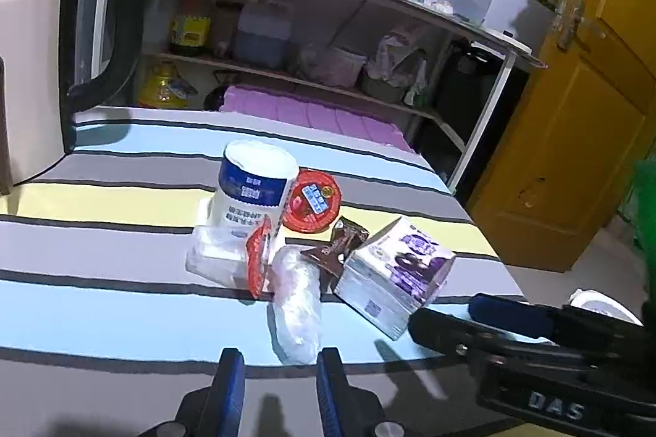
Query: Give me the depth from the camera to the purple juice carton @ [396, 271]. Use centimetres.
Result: 21.1 cm
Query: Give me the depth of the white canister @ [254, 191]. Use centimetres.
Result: 21.3 cm
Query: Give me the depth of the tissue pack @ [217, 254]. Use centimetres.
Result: 23.6 cm
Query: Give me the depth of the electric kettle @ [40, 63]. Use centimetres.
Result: 20.5 cm
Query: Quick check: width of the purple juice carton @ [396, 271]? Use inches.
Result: 2.0 in
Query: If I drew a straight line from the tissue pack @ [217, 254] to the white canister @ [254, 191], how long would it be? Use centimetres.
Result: 4.9 cm
